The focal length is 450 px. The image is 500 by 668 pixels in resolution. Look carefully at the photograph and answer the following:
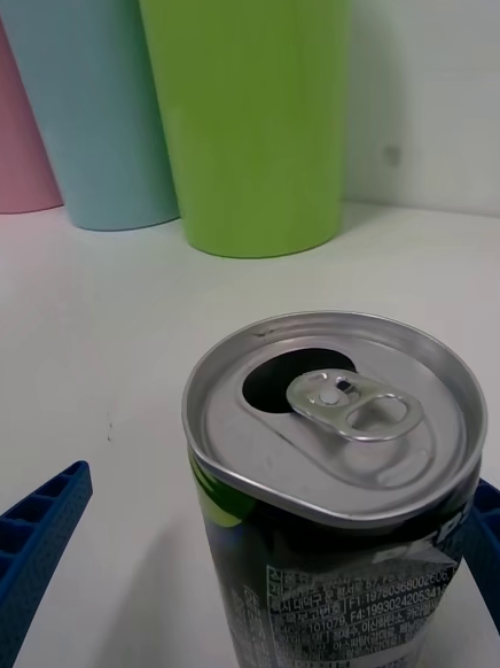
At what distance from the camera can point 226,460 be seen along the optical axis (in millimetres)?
70

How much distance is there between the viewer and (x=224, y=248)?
0.38 metres

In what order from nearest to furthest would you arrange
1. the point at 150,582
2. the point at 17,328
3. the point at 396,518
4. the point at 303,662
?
the point at 396,518 → the point at 303,662 → the point at 150,582 → the point at 17,328

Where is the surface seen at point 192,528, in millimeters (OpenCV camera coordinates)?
(-22, 75, 172)

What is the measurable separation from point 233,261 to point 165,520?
0.797 ft

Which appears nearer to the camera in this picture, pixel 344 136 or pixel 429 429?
pixel 429 429

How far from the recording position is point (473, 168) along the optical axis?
0.41 metres

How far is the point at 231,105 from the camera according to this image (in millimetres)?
314

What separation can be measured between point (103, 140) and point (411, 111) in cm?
28.1

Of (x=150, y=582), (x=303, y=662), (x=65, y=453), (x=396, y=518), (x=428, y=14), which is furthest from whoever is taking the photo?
(x=428, y=14)

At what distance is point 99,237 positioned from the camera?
452 millimetres

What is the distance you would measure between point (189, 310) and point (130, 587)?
19.0 cm

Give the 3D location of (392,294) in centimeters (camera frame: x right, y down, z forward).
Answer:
(9.8, -2.7, 31.0)

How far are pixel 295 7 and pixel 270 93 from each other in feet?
0.17

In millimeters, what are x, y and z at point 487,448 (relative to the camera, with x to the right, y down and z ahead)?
(104, 50, 193)

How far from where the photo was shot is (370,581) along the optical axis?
0.235 feet

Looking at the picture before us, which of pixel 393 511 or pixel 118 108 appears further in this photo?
pixel 118 108

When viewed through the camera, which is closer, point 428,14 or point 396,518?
point 396,518

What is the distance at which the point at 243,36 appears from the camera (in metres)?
0.29

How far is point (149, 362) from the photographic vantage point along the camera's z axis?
0.27m

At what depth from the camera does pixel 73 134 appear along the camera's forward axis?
41.2 cm

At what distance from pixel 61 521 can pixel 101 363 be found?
6.33 inches

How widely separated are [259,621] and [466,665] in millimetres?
85
